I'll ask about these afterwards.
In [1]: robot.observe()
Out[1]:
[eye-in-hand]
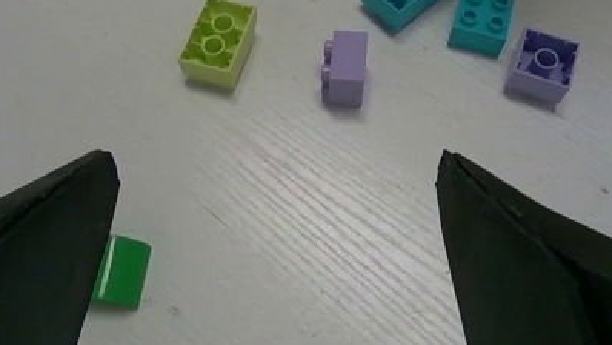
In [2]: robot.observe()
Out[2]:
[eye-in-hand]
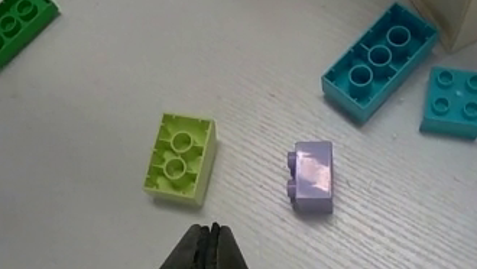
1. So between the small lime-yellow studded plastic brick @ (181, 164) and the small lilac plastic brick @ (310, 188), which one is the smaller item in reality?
the small lilac plastic brick
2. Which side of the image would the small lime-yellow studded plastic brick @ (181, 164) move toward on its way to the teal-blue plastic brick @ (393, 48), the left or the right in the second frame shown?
right
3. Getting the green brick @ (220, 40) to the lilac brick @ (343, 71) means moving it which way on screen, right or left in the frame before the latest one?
right
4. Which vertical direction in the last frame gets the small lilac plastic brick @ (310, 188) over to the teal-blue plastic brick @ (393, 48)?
up
